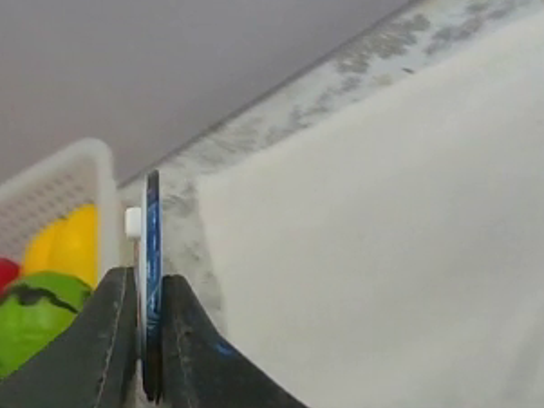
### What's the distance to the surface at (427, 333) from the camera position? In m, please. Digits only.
0.437

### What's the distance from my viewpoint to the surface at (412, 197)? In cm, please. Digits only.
49.9

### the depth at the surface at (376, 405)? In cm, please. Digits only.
42.6

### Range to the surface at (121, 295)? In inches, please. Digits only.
4.9

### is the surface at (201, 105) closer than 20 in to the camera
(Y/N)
N

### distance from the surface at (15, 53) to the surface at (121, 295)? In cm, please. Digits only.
50.4

